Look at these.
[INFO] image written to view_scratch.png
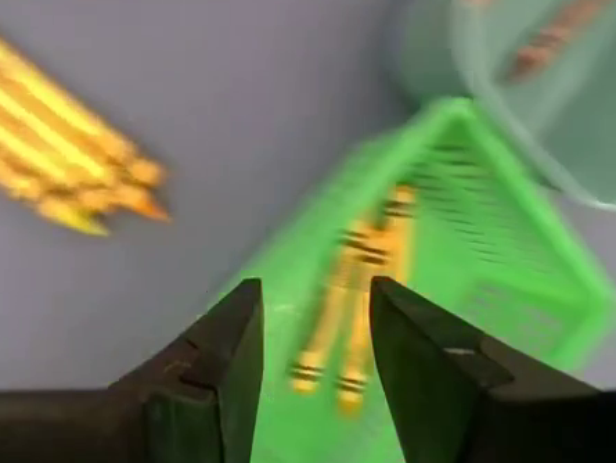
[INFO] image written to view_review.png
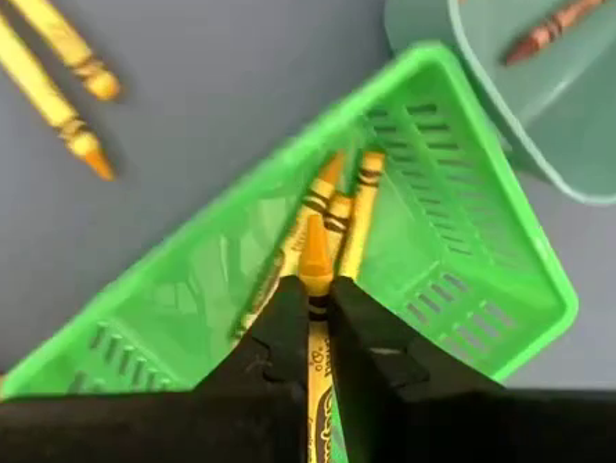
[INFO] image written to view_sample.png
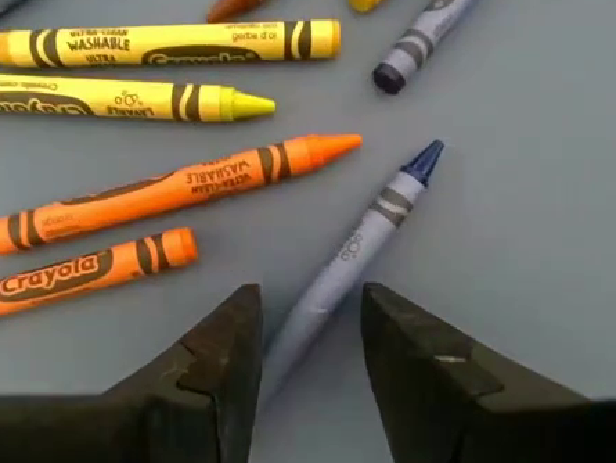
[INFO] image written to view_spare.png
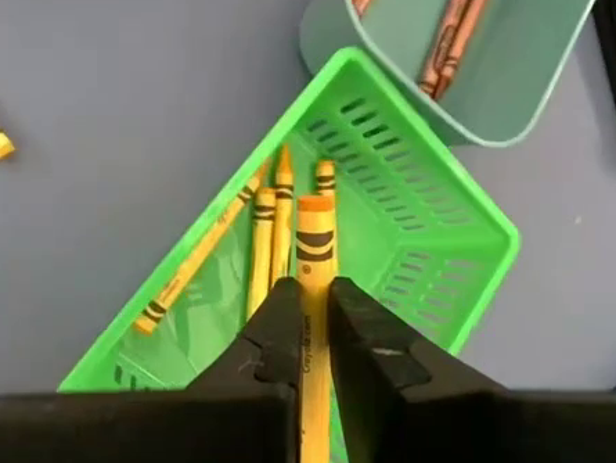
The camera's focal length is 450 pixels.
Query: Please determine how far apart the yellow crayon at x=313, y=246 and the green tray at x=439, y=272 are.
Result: 12.5 centimetres
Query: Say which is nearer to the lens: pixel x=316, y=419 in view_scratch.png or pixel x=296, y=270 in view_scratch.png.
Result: pixel x=296, y=270 in view_scratch.png
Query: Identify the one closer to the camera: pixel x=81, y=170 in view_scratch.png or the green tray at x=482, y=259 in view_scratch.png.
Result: pixel x=81, y=170 in view_scratch.png
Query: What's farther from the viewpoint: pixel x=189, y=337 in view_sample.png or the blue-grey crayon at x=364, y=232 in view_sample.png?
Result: the blue-grey crayon at x=364, y=232 in view_sample.png
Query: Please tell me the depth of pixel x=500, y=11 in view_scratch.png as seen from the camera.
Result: 19.0 centimetres
